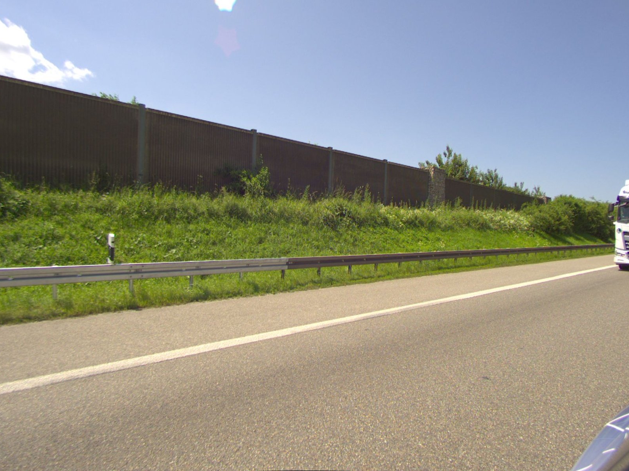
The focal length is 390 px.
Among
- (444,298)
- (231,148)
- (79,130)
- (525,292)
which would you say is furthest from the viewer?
(231,148)

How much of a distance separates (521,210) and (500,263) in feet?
74.3

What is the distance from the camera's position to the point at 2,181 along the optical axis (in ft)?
34.2

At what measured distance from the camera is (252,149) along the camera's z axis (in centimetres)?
1754

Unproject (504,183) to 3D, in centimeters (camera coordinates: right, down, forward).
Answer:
(2034, -534, 4232)

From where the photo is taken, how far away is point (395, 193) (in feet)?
82.3

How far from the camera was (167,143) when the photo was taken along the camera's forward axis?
14.8m

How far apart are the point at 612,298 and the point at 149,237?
1213 centimetres

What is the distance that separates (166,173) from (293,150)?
6.51 metres

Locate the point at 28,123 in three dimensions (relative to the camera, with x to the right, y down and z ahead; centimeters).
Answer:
(-886, -335, 1186)

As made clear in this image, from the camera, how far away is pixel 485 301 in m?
8.49

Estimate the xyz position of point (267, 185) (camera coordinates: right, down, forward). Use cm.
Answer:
(-210, -215, 1719)

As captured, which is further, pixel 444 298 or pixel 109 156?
pixel 109 156

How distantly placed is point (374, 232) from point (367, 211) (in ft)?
4.22

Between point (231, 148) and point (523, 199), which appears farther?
point (523, 199)

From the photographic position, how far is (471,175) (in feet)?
118

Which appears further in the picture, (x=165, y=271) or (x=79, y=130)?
(x=79, y=130)

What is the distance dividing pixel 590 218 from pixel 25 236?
52970 millimetres

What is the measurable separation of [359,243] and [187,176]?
7.76 m

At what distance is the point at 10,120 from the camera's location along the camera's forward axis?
37.9ft

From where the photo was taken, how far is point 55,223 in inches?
411

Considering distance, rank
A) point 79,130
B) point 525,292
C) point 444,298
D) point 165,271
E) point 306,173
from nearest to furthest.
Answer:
1. point 165,271
2. point 444,298
3. point 525,292
4. point 79,130
5. point 306,173

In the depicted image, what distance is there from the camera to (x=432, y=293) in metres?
9.49
